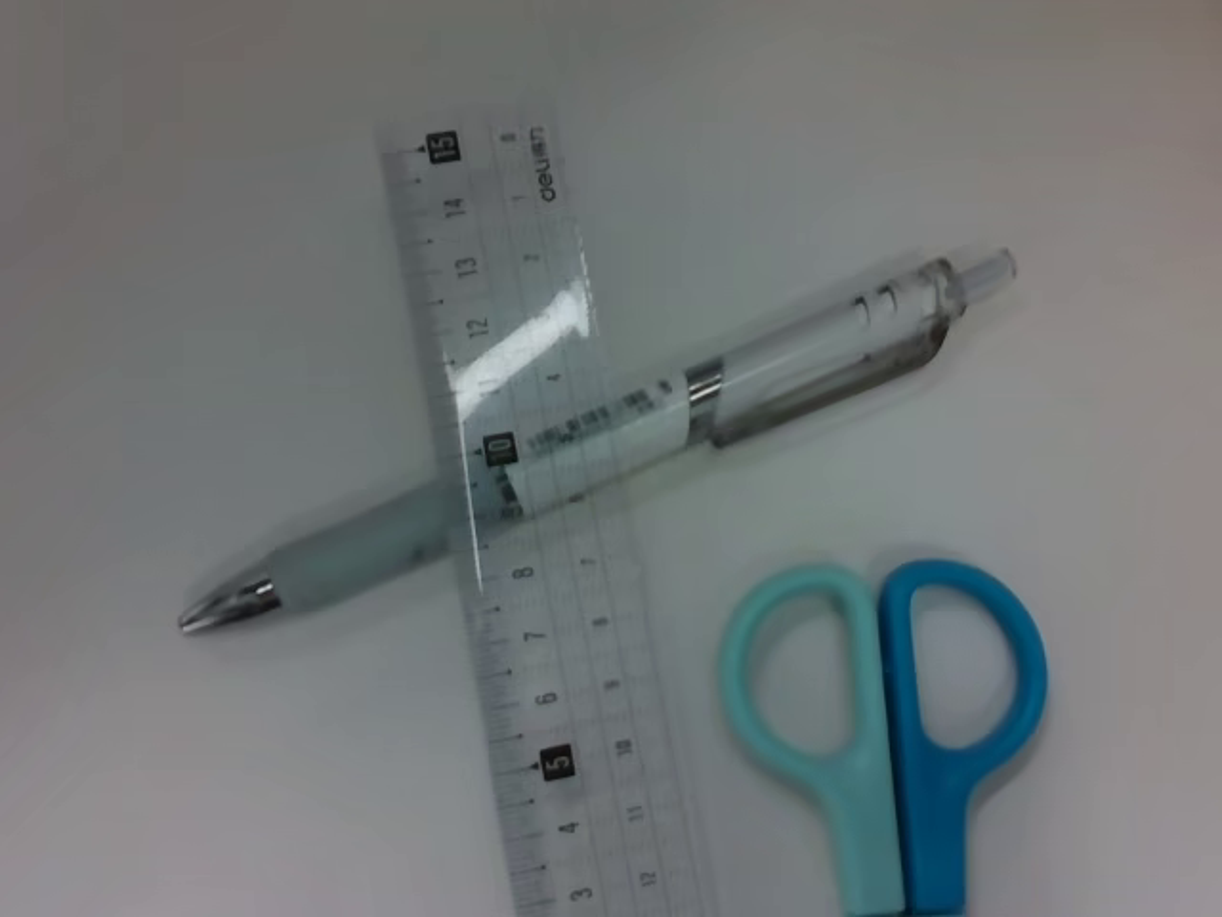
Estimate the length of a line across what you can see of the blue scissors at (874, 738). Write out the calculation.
Real span ~ 4.5 cm
Edges: (743, 741), (1029, 735)
Span in pixels = sqrt((1029 - 743)**2 + (741 - 735)**2) = 286 px
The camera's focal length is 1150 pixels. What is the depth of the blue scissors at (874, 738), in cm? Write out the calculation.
Distance = focal length * real span / span in pixels = 1150 * 4.5 / 286 = 18.1 cm
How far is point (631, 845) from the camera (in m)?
0.18
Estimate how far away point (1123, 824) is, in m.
0.18
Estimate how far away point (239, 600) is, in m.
0.18
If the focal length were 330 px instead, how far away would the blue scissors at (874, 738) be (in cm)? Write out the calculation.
Distance = focal length * real span / span in pixels = 330 * 4.5 / 286 = 5.2 cm
